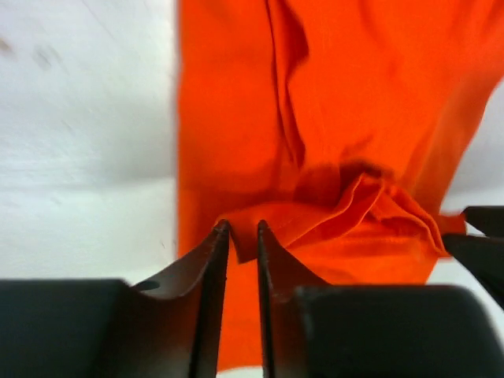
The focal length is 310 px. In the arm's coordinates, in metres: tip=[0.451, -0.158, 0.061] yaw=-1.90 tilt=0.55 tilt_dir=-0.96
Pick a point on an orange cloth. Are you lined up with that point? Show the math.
Orange cloth: at (331, 113)
Going straight down, the gripper lands at: (217, 204)
Error right in the picture ≈ 0.070 m
Error up in the picture ≈ 0.052 m
Picture right, in the arm's axes = (cos(yaw), sin(yaw)) = (cos(-1.90), sin(-1.90)) = (-0.323, -0.946)
Picture up, in the arm's axes = (-sin(yaw), cos(yaw)) = (0.946, -0.323)
Move = error right × picture right + error up × picture up = 0.070 × (-0.323, -0.946) + 0.052 × (0.946, -0.323) = (0.027, -0.083) m
New position = tip + move = (0.451, -0.158) + (0.027, -0.083) = (0.478, -0.241) m
Distance to move = √(0.027² + (-0.083)²) = 0.087 m
Lined up (within 0.02 m)? 0.087 ≥ 0.02, so no
